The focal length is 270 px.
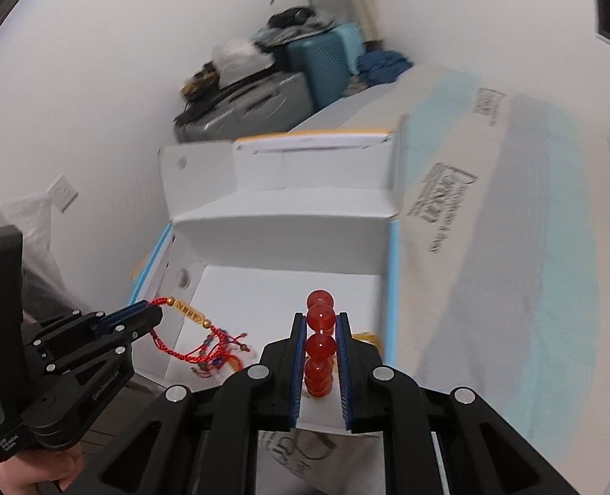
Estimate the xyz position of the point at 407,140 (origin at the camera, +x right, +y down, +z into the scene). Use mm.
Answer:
(260, -278, 609)

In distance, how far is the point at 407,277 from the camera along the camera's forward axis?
0.368 m

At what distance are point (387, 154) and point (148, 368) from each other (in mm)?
558

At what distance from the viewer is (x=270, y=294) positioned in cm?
40.3

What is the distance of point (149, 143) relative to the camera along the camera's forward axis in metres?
0.770

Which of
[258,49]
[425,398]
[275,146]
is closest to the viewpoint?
[425,398]

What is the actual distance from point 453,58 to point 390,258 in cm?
110.7

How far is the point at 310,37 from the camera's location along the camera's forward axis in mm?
763

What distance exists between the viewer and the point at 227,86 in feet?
2.381

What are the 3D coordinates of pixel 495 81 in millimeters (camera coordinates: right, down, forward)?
(749, -688, 707)

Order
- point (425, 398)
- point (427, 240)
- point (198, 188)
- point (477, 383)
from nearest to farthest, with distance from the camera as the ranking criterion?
point (425, 398)
point (477, 383)
point (427, 240)
point (198, 188)

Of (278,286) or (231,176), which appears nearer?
(278,286)

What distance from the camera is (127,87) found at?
0.609 metres

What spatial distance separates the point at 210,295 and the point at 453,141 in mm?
669

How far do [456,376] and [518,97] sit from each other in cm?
102.8

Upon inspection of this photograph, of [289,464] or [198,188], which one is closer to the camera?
[289,464]

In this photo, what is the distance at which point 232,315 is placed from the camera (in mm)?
394

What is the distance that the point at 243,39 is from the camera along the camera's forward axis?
669 mm

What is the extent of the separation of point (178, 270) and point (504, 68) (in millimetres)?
1278

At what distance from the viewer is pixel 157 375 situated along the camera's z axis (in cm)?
33.4

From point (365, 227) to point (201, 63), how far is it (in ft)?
3.015

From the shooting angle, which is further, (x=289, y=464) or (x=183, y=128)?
(x=183, y=128)

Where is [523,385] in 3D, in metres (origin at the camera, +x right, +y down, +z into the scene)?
(0.279, 0.178, 0.219)
